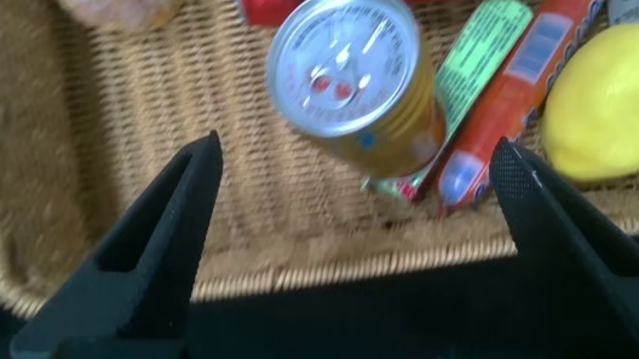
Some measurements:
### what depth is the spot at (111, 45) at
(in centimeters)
Its depth is about 24.3 cm.

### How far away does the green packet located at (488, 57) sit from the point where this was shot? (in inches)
I'd say 8.5 in.

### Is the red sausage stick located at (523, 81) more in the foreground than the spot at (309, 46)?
no

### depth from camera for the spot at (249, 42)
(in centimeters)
Roughly 24.4 cm from the viewpoint.

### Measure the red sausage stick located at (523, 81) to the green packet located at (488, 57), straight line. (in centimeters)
Roughly 2.3 cm.

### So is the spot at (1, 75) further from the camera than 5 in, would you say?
yes

